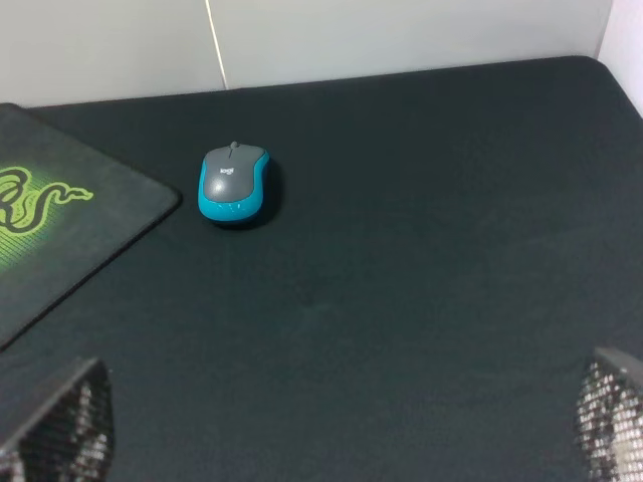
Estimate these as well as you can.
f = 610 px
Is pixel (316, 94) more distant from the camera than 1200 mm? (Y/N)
N.

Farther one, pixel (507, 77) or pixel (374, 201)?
Pixel (507, 77).

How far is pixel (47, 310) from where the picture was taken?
461 mm.

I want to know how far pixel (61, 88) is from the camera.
644 mm.

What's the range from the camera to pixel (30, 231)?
519 mm.

